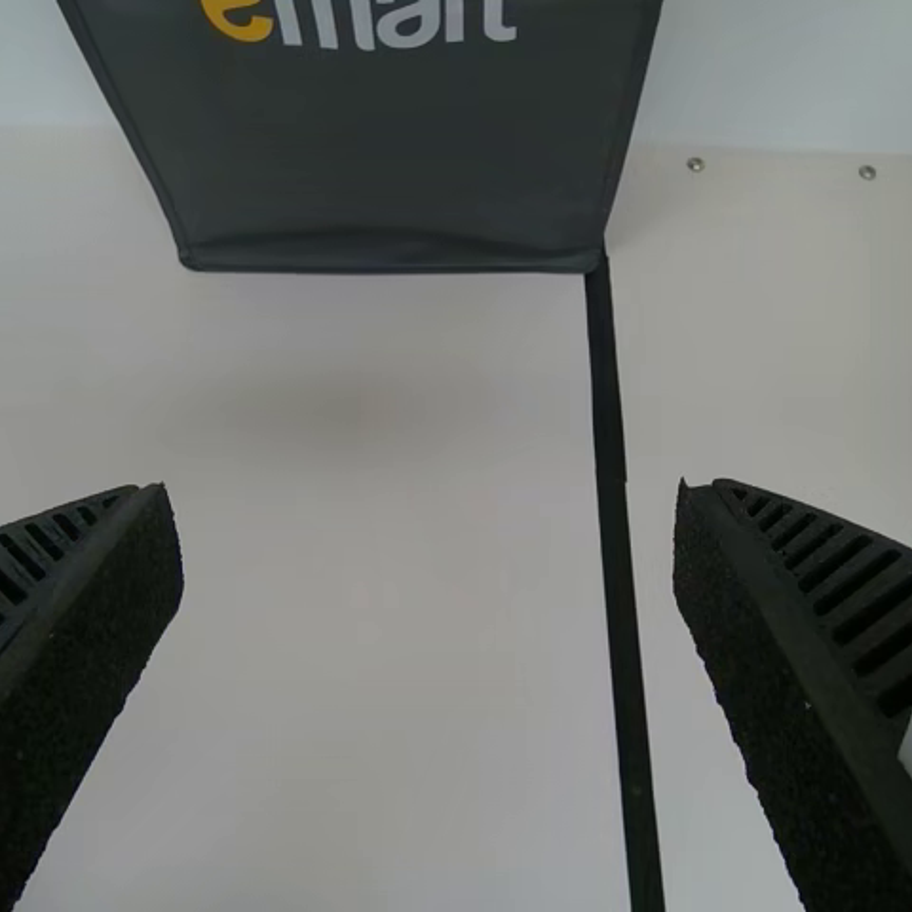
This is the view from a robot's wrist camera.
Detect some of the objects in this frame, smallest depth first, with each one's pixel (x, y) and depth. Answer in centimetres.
1. dark gray fabric bag: [270, 135], 41.7 cm
2. black strap: [624, 643], 42.8 cm

